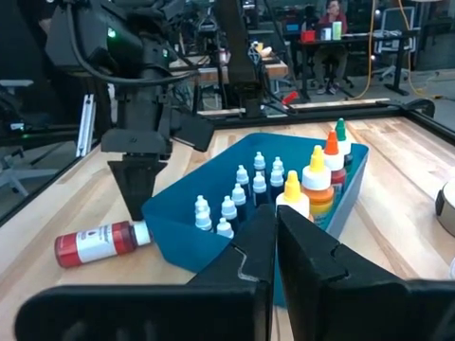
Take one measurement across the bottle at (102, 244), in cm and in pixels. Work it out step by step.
Physical span ≈ 3.3 cm
Edge pixels: (98, 227), (105, 256)
Span in pixels = √((105 - 98)² + (256 - 227)²) = 30 px
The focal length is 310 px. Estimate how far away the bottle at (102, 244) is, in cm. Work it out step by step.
Depth = focal length · physical span / span in pixels = 310 · 3.3 / 30 = 34.1 cm
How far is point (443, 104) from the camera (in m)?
3.42
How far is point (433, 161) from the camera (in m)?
0.51
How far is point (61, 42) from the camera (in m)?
0.26
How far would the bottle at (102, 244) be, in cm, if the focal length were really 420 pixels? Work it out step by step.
Depth = focal length · physical span / span in pixels = 420 · 3.3 / 30 = 46.2 cm
